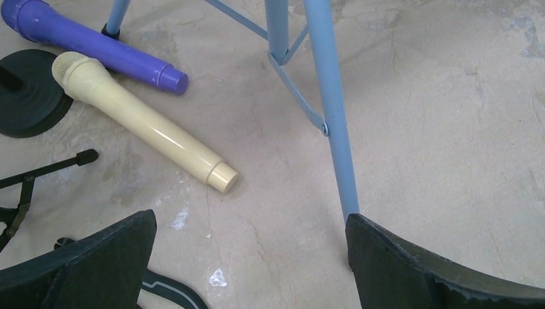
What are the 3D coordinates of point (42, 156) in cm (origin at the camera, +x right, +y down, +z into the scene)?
(-26.0, 0.3, 35.2)

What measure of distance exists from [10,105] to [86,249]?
365mm

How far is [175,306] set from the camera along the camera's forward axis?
0.297 m

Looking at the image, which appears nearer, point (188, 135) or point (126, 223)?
point (126, 223)

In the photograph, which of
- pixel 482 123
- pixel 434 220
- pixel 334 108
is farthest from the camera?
pixel 482 123

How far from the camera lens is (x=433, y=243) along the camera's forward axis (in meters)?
0.305

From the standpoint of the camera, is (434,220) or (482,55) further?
(482,55)

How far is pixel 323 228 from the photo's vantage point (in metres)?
0.314

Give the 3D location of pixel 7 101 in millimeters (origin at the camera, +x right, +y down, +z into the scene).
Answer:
(-299, -60, 354)

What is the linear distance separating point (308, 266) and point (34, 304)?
263 millimetres

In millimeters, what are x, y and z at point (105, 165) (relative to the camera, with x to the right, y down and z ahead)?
(-182, 12, 345)

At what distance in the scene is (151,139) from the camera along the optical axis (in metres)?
0.325

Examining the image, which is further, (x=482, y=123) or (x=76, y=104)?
(x=76, y=104)

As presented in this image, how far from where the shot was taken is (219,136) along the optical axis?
0.349 m

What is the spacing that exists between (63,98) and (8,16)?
11.2 cm

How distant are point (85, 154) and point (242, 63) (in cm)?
19.9

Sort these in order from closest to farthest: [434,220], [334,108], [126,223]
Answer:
[126,223] < [334,108] < [434,220]

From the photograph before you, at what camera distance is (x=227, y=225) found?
1.047 ft

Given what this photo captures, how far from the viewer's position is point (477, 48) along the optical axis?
0.365 metres

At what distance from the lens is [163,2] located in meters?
0.408

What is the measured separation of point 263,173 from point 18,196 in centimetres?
26.9

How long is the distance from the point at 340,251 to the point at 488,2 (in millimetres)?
337

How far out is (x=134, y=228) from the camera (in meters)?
0.121
